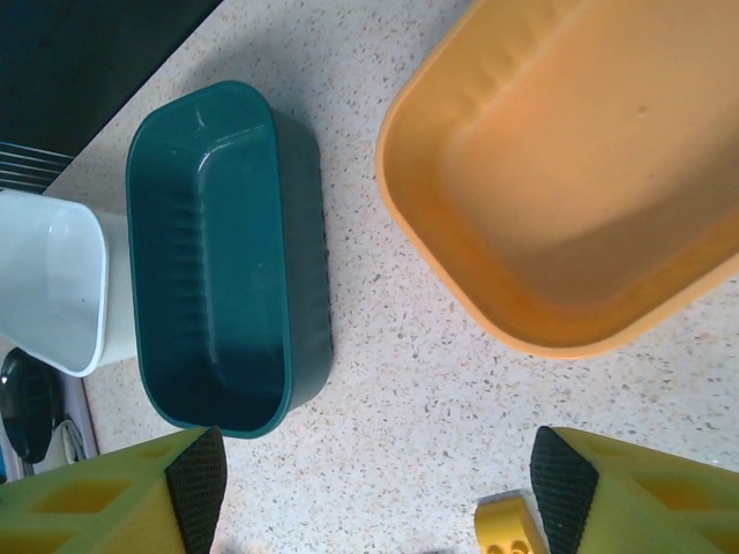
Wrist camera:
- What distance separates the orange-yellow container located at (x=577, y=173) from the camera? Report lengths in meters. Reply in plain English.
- It's about 0.250 m away.
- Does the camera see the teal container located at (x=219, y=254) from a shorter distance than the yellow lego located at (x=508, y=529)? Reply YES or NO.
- NO
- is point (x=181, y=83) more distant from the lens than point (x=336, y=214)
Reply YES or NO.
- YES
